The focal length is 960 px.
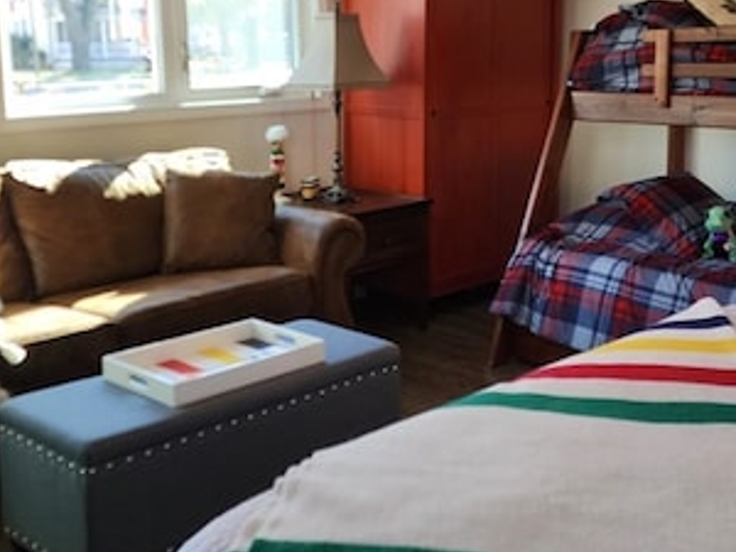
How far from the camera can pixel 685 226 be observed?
12.3 feet

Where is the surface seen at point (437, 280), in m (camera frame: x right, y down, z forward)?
(0.34, 0.02, 4.64)

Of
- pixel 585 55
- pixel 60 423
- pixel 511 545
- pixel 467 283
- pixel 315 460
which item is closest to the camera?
pixel 511 545

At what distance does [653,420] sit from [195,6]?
134 inches

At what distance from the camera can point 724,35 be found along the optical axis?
3320mm

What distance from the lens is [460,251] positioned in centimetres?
473

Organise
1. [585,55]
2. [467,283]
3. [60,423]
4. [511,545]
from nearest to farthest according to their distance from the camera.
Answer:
[511,545] < [60,423] < [585,55] < [467,283]

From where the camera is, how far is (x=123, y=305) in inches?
129

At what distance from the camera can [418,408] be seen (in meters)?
3.55

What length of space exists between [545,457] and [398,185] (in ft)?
11.0

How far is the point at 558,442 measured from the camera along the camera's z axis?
1.37 meters

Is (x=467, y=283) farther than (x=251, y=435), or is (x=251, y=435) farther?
(x=467, y=283)

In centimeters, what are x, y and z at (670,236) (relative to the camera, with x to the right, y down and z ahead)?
(118, -15, 368)

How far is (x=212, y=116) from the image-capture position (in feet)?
14.3

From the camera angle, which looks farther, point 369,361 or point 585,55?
point 585,55

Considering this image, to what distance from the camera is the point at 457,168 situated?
15.2 feet

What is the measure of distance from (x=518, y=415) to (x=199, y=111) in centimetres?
313

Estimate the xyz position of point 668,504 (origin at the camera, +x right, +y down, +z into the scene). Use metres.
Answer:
(0.37, 0.28, 1.20)

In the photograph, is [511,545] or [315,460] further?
[315,460]

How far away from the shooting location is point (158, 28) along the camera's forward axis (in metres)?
4.17

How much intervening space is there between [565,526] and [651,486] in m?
0.15

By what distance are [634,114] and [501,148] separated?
1230 mm

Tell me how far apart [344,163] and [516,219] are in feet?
3.07
